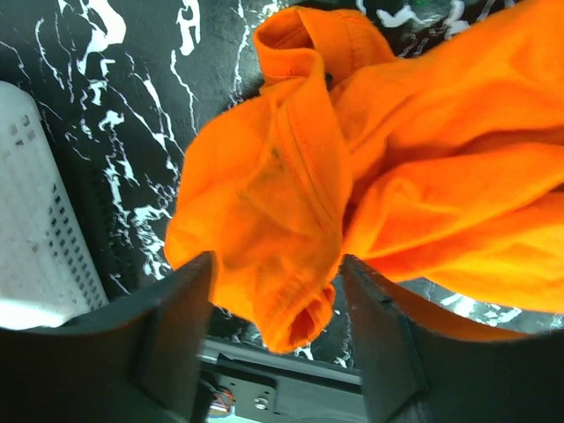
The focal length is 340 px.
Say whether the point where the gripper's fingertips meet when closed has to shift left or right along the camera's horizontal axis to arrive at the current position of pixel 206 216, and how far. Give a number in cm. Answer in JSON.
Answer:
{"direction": "left", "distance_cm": 3.2}

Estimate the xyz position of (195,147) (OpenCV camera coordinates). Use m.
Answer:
(-0.044, -0.033, 0.170)

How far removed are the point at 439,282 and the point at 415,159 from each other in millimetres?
99

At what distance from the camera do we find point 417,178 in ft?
0.541

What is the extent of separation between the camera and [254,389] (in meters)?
0.401

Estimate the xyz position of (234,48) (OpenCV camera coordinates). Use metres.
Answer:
(-0.027, -0.092, 0.189)

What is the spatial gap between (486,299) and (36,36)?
330mm

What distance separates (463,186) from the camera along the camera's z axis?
0.518 ft

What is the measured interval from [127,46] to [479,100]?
19.3 centimetres

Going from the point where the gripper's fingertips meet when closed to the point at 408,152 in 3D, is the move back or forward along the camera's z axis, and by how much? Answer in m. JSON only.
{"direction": "forward", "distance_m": 0.028}

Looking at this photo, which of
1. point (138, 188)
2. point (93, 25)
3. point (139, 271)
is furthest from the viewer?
point (139, 271)

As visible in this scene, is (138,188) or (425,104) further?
(138,188)

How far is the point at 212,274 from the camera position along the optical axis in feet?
0.458

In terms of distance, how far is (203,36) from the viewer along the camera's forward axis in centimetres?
18.9

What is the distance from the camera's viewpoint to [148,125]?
229 mm

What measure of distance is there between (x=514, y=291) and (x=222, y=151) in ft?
0.651

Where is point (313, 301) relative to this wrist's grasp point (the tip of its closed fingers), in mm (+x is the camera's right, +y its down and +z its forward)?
(16, 23, 17)

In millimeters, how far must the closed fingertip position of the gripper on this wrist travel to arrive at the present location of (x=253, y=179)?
39

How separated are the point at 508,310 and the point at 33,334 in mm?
299

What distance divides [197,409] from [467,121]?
371 millimetres

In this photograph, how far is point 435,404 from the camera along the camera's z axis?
0.208ft

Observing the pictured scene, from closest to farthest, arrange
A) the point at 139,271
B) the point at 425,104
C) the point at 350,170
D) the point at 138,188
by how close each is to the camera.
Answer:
the point at 350,170, the point at 425,104, the point at 138,188, the point at 139,271

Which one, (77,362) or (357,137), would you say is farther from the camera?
(357,137)

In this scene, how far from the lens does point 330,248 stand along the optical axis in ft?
0.440

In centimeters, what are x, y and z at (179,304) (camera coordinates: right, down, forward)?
(-2.9, 2.5, 9.5)

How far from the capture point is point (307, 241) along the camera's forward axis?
0.438ft

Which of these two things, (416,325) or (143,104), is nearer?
(416,325)
